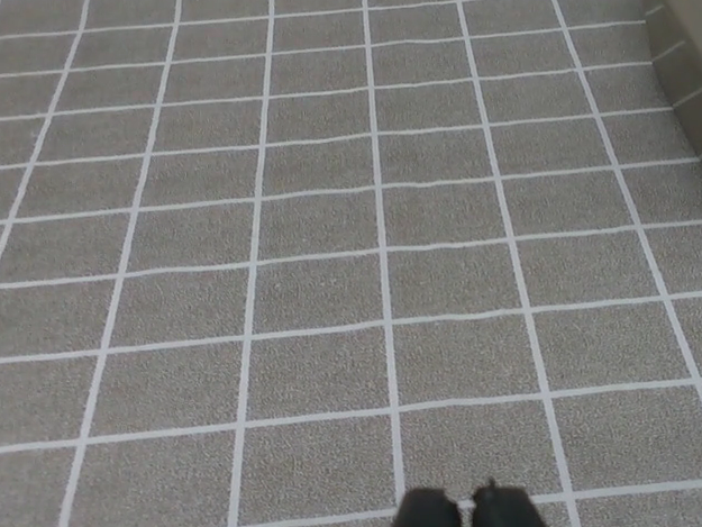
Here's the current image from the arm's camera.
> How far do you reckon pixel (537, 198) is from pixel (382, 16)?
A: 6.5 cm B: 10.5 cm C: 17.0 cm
C
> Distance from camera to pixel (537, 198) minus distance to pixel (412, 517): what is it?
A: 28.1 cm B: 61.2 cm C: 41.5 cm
A
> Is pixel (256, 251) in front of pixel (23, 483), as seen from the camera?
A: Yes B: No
B
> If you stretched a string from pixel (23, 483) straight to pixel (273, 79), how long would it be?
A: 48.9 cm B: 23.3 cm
B
